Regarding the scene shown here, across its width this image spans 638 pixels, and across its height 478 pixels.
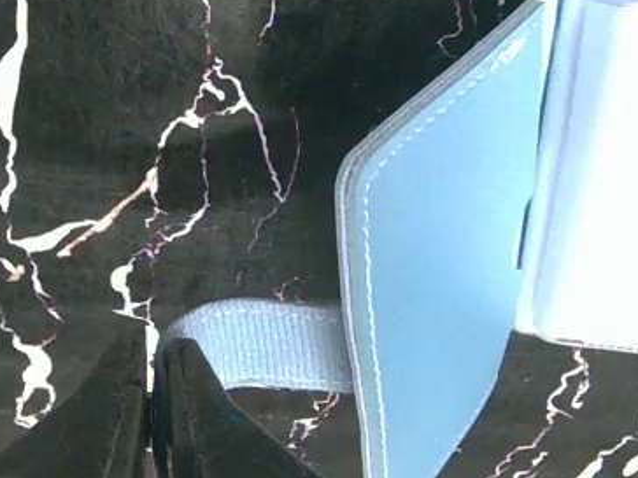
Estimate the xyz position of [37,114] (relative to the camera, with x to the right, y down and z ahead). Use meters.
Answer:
(-0.062, -0.028, 0.161)

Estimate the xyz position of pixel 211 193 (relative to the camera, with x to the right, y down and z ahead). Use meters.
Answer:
(-0.027, -0.011, 0.184)

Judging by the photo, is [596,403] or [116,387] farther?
[596,403]

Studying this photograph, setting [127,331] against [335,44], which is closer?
[335,44]

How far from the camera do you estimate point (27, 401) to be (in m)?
0.221

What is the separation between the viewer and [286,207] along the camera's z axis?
0.625 ft

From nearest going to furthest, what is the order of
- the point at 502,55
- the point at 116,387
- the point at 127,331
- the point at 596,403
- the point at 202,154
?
the point at 116,387
the point at 502,55
the point at 202,154
the point at 127,331
the point at 596,403

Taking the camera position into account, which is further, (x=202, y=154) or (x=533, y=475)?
(x=533, y=475)

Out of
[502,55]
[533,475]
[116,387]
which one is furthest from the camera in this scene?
[533,475]

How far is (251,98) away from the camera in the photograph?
0.555ft

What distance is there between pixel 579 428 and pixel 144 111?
0.613ft

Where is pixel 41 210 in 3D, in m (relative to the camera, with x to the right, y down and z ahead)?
(-0.068, -0.007, 0.177)

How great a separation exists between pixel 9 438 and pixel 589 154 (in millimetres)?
186

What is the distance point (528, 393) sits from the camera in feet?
0.836

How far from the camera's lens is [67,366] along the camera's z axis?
8.42 inches

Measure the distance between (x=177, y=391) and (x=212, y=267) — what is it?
0.090 m

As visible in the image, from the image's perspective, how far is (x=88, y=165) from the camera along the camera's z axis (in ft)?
0.564

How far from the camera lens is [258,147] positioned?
0.583 ft

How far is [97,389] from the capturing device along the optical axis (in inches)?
4.22

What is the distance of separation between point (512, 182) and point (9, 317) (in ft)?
0.432

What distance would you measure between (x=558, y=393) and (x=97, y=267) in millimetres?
153

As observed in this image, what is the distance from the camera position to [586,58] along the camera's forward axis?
0.541 feet
